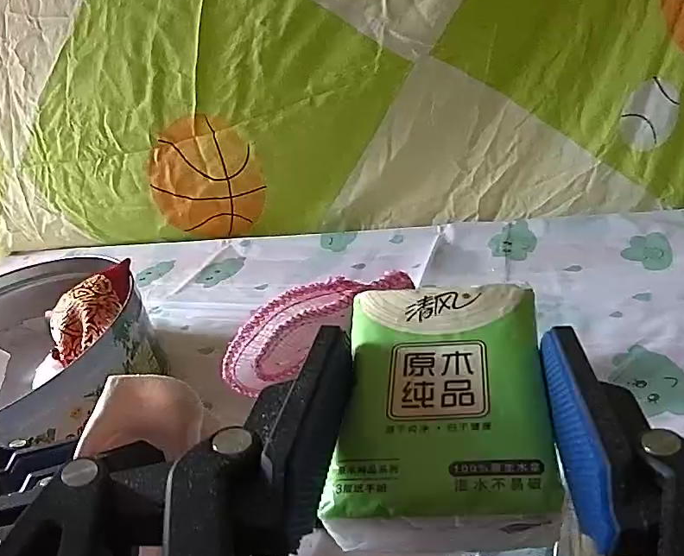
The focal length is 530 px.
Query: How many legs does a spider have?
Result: Eight legs
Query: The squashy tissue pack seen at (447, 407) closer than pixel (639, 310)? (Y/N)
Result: Y
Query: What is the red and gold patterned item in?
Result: In the round container
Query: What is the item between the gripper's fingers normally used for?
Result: It is normally used for wiping hands, faces or small spills.
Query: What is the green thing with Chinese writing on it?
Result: It is a pack of paper tissues.
